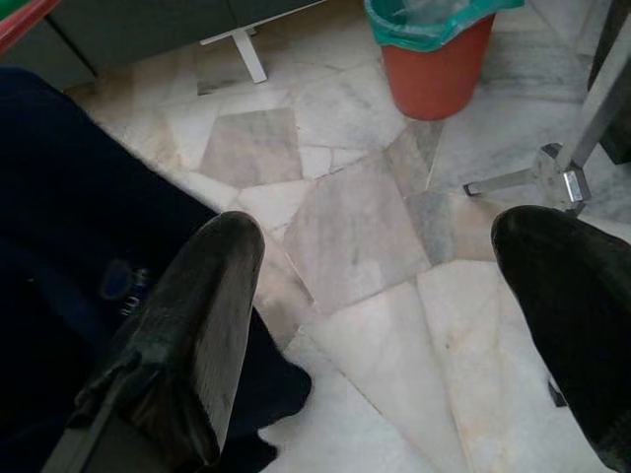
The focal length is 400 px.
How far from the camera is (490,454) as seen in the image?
0.621 m

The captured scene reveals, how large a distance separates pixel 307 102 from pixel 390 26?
14.51 inches

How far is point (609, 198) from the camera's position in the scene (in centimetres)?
76.2

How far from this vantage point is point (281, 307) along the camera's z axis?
81.2 centimetres

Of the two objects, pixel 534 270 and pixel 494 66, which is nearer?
pixel 534 270

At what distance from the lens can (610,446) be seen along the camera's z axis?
64mm

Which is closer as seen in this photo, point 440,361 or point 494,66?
point 440,361

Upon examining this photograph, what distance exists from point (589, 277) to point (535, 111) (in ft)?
3.177

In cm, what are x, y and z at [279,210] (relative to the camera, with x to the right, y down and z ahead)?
(-8.9, -4.7, 92.5)

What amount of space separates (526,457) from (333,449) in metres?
0.303

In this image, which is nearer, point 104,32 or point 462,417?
point 462,417

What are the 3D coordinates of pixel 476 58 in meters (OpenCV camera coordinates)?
(0.324, -0.351, 0.807)

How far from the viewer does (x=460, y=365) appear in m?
0.688

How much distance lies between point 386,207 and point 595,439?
2.642 ft

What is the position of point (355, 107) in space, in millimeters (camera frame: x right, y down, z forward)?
(96, -314, 1016)

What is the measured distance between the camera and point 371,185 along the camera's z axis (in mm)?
896

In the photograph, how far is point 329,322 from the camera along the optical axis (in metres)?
0.773

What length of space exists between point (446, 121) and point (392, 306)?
46.4cm

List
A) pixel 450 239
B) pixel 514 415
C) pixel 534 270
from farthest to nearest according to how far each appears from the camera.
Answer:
pixel 450 239 > pixel 514 415 > pixel 534 270

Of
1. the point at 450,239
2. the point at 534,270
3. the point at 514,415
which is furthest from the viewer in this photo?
the point at 450,239

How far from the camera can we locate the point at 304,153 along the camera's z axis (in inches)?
38.80

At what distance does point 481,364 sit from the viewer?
2.235 ft

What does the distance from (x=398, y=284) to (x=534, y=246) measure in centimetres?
71.1
